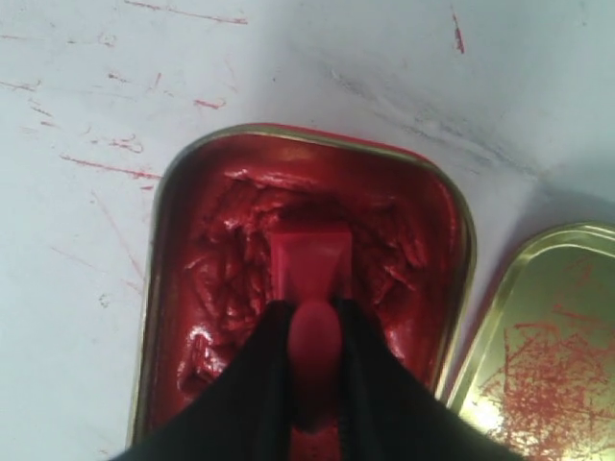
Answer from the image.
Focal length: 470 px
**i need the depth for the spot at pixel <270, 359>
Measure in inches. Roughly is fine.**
3 in

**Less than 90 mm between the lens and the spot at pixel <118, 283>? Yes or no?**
no

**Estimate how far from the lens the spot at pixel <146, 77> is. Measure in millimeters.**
158 mm

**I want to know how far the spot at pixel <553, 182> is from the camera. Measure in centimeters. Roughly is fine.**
16 cm

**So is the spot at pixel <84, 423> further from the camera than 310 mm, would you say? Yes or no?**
no

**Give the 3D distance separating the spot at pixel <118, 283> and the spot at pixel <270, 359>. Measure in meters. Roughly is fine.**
0.10 m

